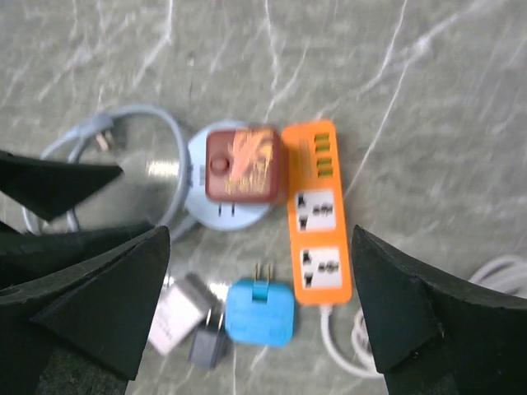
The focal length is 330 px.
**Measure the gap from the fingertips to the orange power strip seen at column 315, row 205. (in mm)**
Around 140 mm.

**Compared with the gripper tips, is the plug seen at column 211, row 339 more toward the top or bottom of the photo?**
Bottom.

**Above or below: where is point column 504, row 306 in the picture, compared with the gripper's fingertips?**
Below.

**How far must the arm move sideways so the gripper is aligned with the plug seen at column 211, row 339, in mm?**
Left by 48 mm.

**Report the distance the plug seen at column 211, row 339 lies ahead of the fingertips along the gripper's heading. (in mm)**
Around 7 mm.

